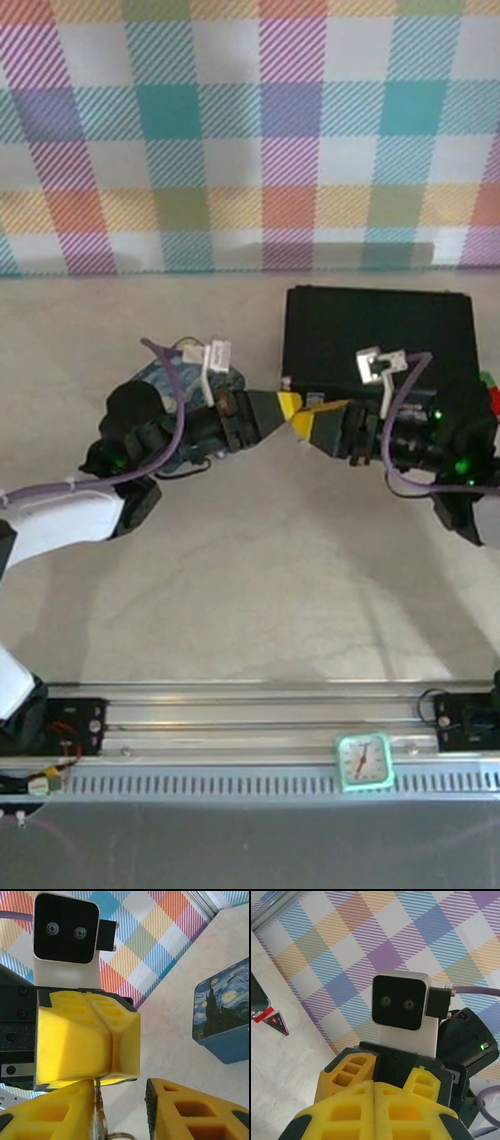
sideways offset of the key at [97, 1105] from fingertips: left by 0.4 inches
